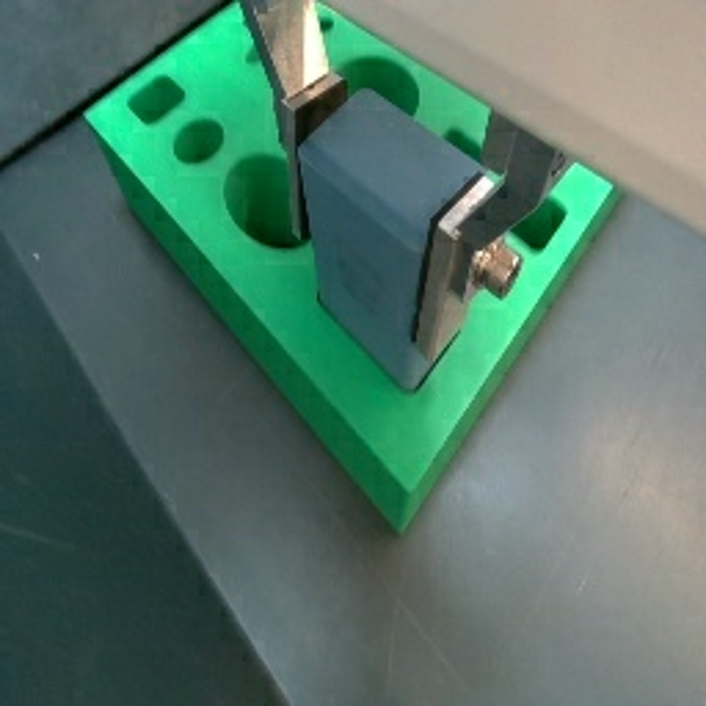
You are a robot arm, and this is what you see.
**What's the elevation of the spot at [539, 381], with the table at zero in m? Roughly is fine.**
0.00 metres

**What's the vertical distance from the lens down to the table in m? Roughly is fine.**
0.19 metres

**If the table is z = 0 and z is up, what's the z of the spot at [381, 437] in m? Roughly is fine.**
0.05 metres

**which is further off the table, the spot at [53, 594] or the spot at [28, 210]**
the spot at [53, 594]

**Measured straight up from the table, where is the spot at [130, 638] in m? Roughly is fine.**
0.05 metres

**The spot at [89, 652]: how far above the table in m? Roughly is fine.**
0.06 metres

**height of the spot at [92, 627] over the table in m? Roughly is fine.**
0.06 metres

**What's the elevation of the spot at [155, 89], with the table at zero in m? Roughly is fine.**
0.05 metres

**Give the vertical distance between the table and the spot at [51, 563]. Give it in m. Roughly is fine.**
0.06 metres

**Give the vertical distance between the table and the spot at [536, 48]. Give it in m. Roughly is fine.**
0.16 metres

